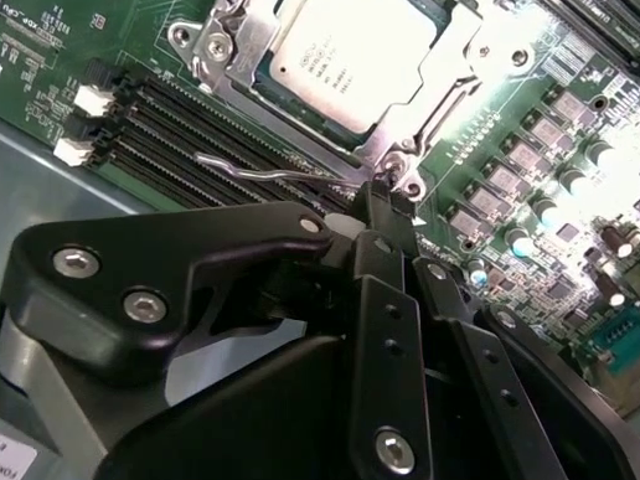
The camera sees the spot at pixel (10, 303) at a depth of 2.8 inches.
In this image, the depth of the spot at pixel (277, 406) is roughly 2.9 inches.
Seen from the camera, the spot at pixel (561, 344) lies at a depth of 8.1 inches.
